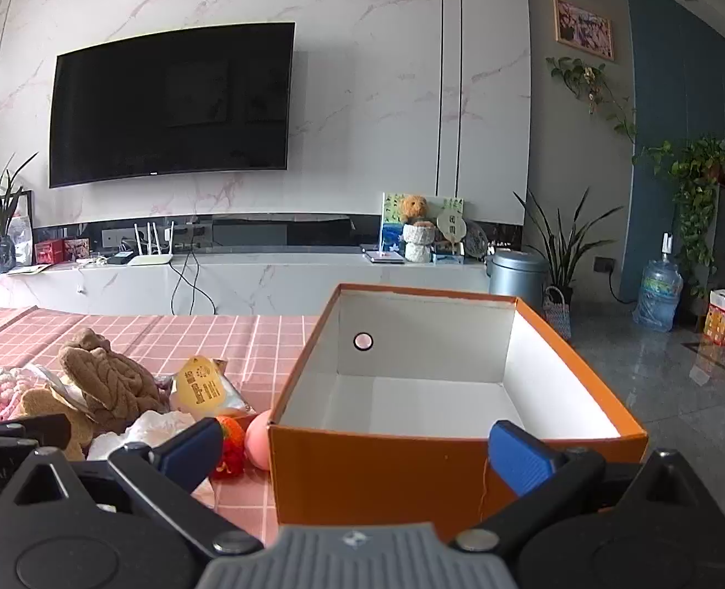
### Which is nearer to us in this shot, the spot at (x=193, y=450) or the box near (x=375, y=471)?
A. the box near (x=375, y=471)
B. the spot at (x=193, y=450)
B

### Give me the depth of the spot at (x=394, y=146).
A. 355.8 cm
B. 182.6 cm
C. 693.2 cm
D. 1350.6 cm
B

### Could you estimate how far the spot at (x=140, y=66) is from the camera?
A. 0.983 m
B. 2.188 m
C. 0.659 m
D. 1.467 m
D

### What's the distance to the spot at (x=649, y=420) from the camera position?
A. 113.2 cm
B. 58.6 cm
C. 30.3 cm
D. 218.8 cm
A

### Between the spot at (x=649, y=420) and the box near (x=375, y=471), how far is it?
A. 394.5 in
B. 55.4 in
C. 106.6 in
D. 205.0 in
B

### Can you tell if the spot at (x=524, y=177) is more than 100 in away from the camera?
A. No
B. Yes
A

